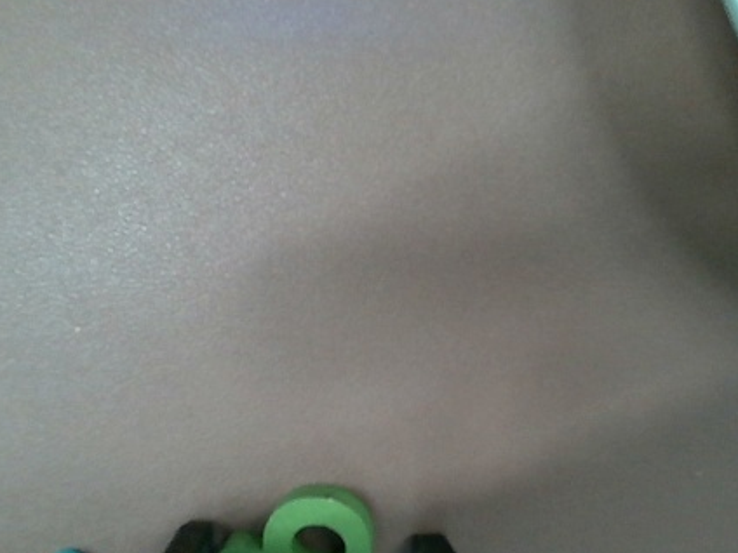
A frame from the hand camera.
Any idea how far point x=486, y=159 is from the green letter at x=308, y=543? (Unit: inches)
3.7
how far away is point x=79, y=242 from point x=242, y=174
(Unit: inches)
1.5
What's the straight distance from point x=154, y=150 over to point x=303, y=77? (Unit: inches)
1.4
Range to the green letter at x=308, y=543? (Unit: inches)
5.9
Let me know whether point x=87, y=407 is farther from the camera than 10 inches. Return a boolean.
false
